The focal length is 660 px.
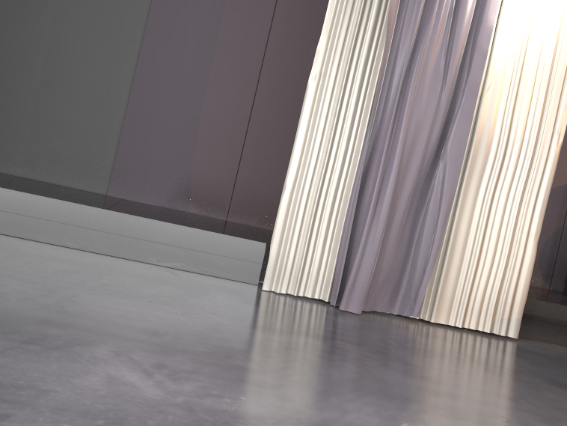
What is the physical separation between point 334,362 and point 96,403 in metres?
1.33

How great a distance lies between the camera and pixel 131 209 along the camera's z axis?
15.9 ft

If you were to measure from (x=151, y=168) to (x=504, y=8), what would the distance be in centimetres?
301

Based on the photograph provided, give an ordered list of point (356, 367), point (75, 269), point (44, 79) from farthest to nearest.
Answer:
1. point (44, 79)
2. point (75, 269)
3. point (356, 367)

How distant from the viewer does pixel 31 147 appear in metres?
5.39

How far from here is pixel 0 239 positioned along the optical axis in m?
4.24

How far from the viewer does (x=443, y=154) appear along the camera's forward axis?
14.6ft

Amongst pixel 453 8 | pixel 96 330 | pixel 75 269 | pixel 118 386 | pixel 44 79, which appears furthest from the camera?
pixel 44 79

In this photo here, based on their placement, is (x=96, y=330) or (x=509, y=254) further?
(x=509, y=254)

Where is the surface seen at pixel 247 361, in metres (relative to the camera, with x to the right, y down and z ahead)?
(-0.15, 0.62, 2.84)

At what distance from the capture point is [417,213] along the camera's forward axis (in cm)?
458

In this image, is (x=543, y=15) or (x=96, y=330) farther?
(x=543, y=15)

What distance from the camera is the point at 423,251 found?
450cm

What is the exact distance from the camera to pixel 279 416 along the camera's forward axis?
2.30 meters

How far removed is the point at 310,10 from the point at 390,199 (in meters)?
2.07

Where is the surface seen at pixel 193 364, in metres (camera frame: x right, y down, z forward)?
(-0.35, 0.59, 2.65)

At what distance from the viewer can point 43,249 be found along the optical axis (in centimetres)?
424

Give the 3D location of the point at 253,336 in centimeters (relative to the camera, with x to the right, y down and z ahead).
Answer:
(-14, 60, 327)

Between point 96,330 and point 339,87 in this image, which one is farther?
point 339,87

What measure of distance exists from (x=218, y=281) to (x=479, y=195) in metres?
1.92

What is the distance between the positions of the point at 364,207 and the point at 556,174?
2.48 meters

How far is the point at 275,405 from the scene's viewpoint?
2.40 metres

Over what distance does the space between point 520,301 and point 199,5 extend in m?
3.43
